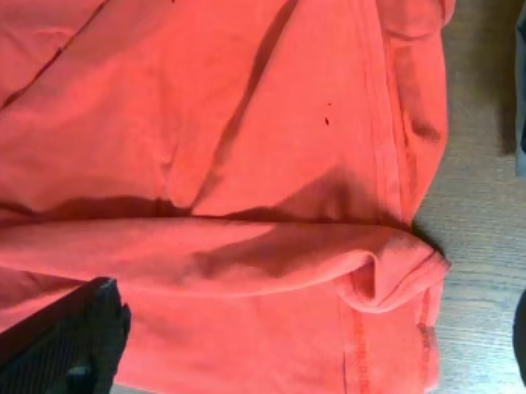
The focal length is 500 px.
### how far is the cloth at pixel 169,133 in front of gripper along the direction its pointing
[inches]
8.8

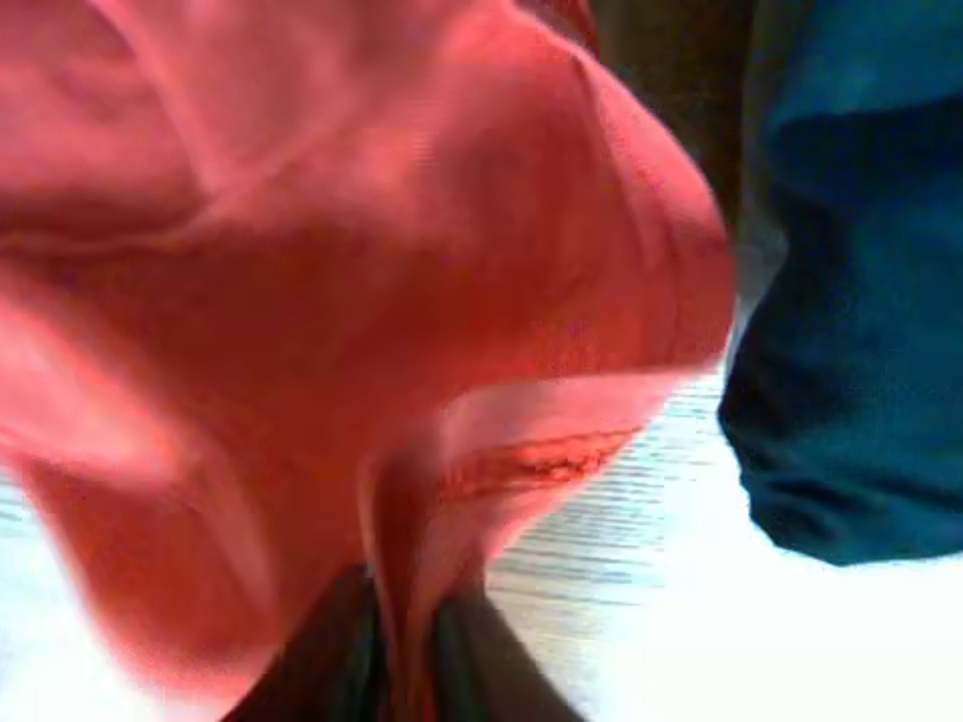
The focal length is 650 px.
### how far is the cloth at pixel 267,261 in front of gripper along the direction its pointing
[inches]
3.6

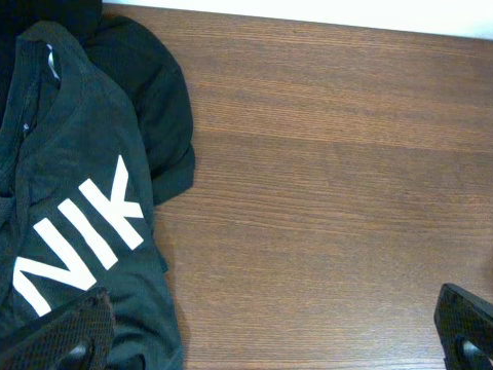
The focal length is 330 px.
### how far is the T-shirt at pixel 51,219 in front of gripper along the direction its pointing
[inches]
8.5

